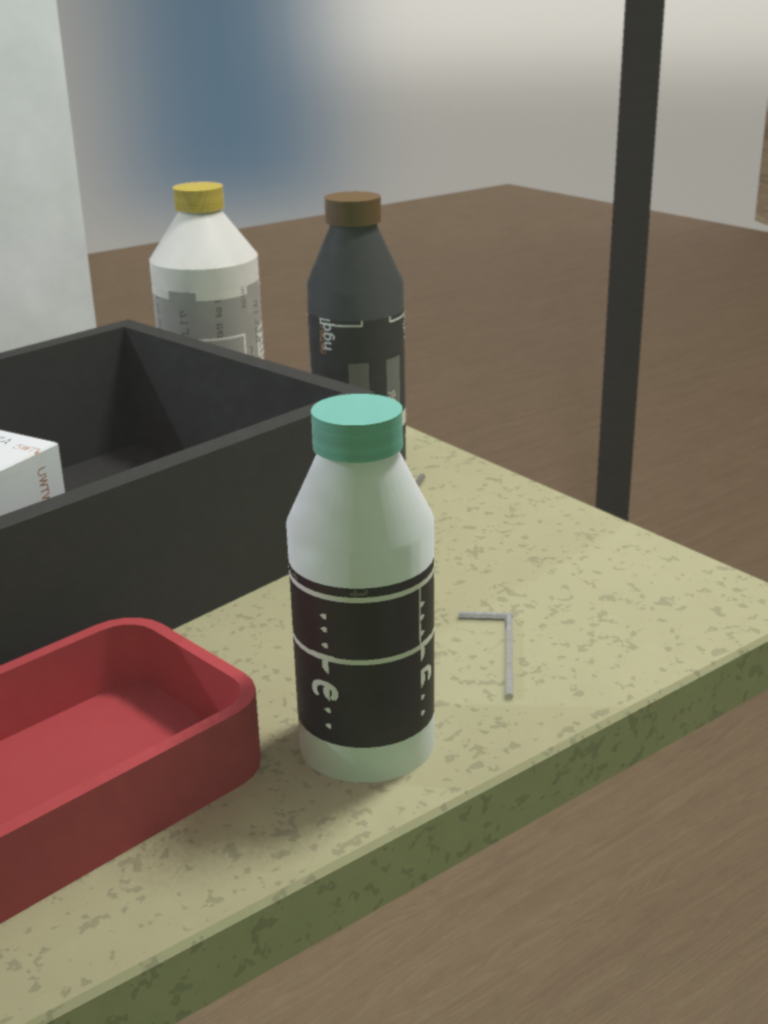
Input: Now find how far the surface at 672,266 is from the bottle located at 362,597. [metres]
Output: 4.77 metres
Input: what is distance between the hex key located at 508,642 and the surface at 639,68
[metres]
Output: 1.68 metres
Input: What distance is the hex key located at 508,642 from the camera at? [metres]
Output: 0.51 metres
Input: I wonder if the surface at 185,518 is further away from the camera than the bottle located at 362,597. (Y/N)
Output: Y
